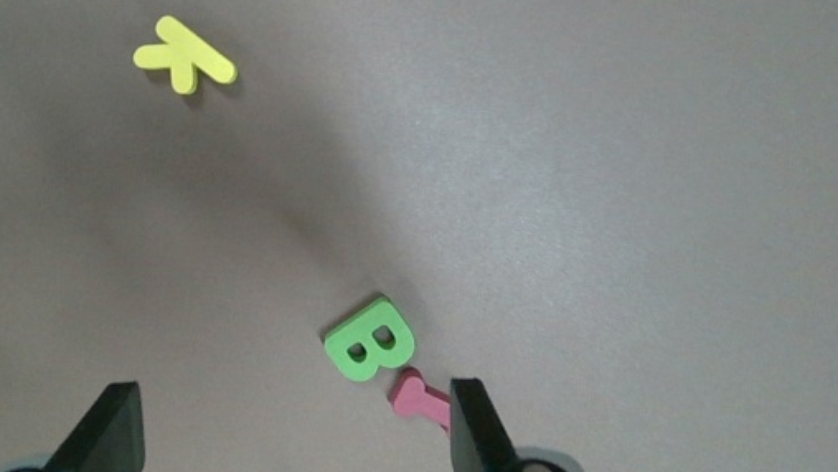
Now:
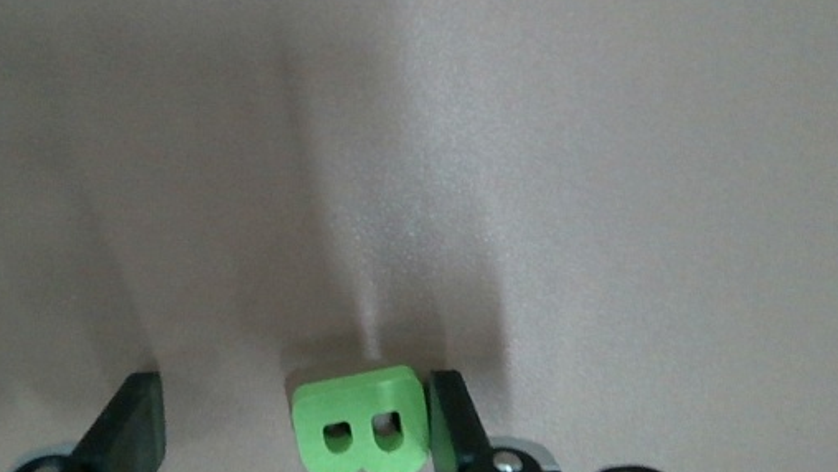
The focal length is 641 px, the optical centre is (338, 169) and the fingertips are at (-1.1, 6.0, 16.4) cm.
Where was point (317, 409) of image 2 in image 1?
[339, 340]
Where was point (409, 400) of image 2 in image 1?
[389, 315]
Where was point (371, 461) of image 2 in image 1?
[383, 358]
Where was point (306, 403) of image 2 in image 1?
[331, 340]
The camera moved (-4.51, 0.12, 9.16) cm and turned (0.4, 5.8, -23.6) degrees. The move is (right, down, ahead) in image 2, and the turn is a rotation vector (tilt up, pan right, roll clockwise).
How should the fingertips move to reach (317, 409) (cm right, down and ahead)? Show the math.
Same point in image 1: (339, 340)
Lens distortion: small
Corrected for the turn = (339, 340) rotated by (-0.4, -5.8, 23.6) degrees = (205, 319)
Shift in x = 205 − 317 = -112 px
Pixels from centre = 205 − 338 = -133 px
Depth = (focal length × move right − pixels from centre × move ahead) / shift = (641 × (-4.51) − (-133) × 9.16) / (-112) = (-2890.91 − (-1218.28)) / (-112) = -1672.63 / (-112) = 14.9 cm
Right of the camera = (x − centre x) × depth / focal length = (317 − 338) × 14.9 / 641 = -0.5 cm
Down from the camera = (y − centre y) × depth / focal length = (409 − 169) × 14.9 / 641 = 5.6 cm
Offset = (right, down, depth) − fingertips = (-0.5, 5.6, 14.9) − (-1.1, 6.0, 16.4) = (0.6, -0.4, -1.5) cm
Is that point where the fingertips would close? yes
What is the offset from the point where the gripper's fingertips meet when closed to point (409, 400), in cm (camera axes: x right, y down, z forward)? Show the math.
Same point in image 1: (389, 315)
Lens distortion: small
Corrected for the turn = (389, 315) rotated by (-0.4, -5.8, 23.6) degrees = (262, 315)
Shift in x = 262 − 409 = -147 px
Pixels from centre = 262 − 338 = -76 px
Depth = (focal length × move right − pixels from centre × move ahead) / shift = (641 × (-4.51) − (-76) × 9.16) / (-147) = (-2890.91 − (-696.16)) / (-147) = -2194.75 / (-147) = 14.9 cm
Right of the camera = (x − centre x) × depth / focal length = (409 − 338) × 14.9 / 641 = 1.7 cm
Down from the camera = (y − centre y) × depth / focal length = (400 − 169) × 14.9 / 641 = 5.4 cm
Offset = (right, down, depth) − fingertips = (1.7, 5.4, 14.9) − (-1.1, 6.0, 16.4) = (2.8, -0.6, -1.5) cm
Is that point where the fingertips would close? maybe
